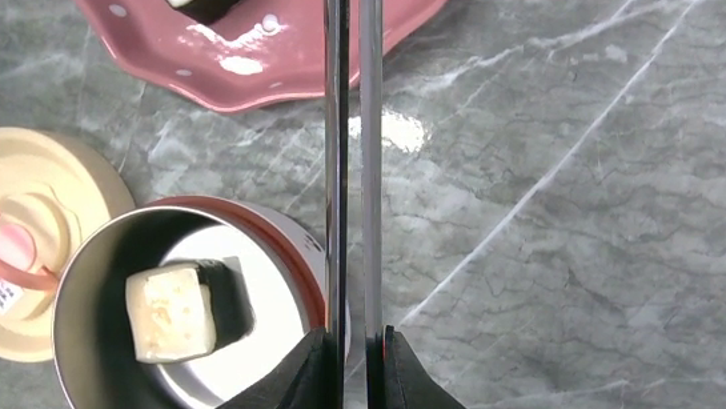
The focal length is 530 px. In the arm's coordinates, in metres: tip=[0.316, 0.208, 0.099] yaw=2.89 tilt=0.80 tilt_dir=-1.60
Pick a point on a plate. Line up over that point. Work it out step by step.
Plate: pixel (259, 57)
Spot straight below the gripper: (408, 296)
Gap right in the image ≈ -0.065 m
Gap up in the image ≈ 0.105 m
Image right, in the arm's axes = (cos(yaw), sin(yaw)) = (cos(2.89), sin(2.89)) = (-0.969, 0.249)
Image up, in the arm's axes = (-sin(yaw), cos(yaw)) = (-0.249, -0.969)
Move = gap right × image right + gap up × image up = -0.065 × (-0.969, 0.249) + 0.105 × (-0.249, -0.969) = (0.037, -0.118) m
New position = tip + move = (0.316, 0.208) + (0.037, -0.118) = (0.353, 0.090) m
Length of the move = √(0.037² + (-0.118)²) = 0.124 m
Lined up to begin with (within 0.02 m)? 0.124 ≥ 0.02, so no
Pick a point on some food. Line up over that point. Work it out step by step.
Food: pixel (187, 308)
Spot straight below the gripper: (408, 296)
Gap right in the image ≈ -0.091 m
Gap up in the image ≈ -0.003 m
Image right, in the arm's axes = (cos(yaw), sin(yaw)) = (cos(2.89), sin(2.89)) = (-0.969, 0.249)
Image up, in the arm's axes = (-sin(yaw), cos(yaw)) = (-0.249, -0.969)
Move = gap right × image right + gap up × image up = -0.091 × (-0.969, 0.249) + (-0.003) × (-0.249, -0.969) = (0.089, -0.020) m
New position = tip + move = (0.316, 0.208) + (0.089, -0.020) = (0.405, 0.188) m
Length of the move = √(0.089² + (-0.020)²) = 0.091 m
Lined up to begin with (within 0.02 m)? 0.091 ≥ 0.02, so no
